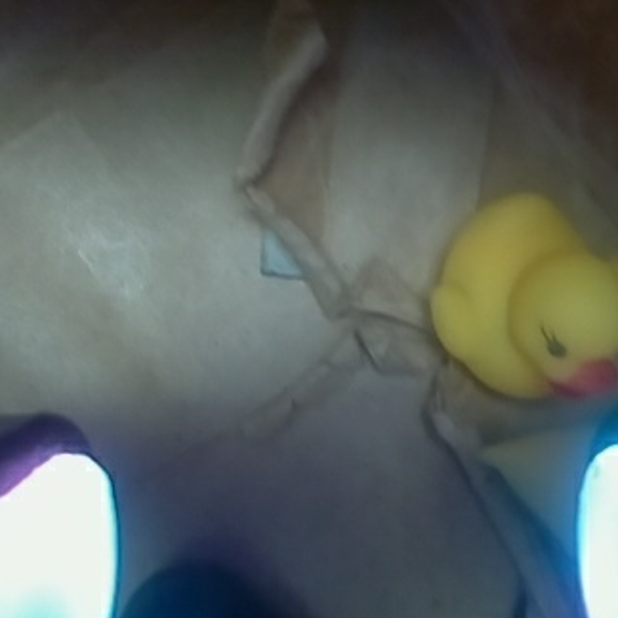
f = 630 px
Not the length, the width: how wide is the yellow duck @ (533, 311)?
3.4 centimetres
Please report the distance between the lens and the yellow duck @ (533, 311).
9.7 centimetres
